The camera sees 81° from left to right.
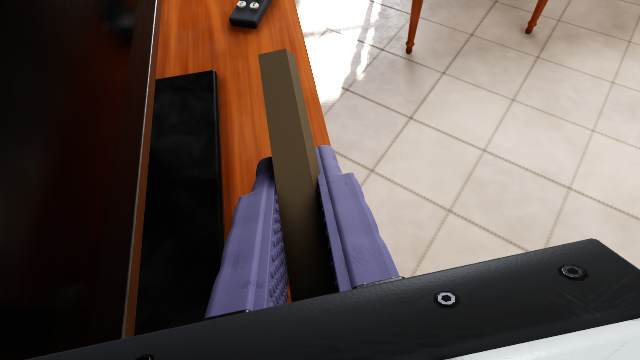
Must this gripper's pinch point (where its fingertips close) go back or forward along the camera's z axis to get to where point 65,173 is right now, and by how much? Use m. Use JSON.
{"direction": "forward", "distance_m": 0.036}

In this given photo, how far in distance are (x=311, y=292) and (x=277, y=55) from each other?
0.435ft

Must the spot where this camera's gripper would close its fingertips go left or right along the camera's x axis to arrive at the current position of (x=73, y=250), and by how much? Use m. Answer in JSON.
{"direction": "left", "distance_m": 0.144}

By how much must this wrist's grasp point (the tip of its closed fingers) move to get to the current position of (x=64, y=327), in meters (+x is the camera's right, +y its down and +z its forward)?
(-0.136, 0.090, 0.009)

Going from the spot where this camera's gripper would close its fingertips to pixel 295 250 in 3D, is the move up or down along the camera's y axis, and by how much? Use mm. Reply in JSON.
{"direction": "down", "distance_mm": 32}

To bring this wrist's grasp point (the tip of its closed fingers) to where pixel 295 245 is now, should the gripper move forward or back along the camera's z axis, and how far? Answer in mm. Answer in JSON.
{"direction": "back", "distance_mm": 61}

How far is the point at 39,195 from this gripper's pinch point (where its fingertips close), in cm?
15.0

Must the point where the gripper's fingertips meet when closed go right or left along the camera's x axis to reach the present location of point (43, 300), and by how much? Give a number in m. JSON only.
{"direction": "left", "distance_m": 0.139}

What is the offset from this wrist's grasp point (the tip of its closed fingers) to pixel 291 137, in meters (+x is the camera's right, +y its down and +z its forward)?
(-0.002, -0.015, -0.032)

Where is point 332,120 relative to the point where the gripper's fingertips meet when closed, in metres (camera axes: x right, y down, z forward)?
(0.066, -0.257, 1.453)

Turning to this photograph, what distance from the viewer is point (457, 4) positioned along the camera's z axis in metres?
2.061

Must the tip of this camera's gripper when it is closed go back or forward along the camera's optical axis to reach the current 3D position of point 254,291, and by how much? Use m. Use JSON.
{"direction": "back", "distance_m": 0.107}

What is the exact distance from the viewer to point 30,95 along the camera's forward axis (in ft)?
0.735

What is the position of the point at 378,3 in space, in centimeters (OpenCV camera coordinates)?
(32.7, -98.6, 210.5)

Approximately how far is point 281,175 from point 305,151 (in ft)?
0.052

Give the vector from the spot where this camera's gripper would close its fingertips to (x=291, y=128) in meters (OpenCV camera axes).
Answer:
(-0.002, -0.020, -0.029)

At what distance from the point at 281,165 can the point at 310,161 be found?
13mm

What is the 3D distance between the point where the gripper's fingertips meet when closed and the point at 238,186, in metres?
0.296

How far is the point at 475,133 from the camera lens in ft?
5.180

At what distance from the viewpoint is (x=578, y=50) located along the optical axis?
181.4 centimetres
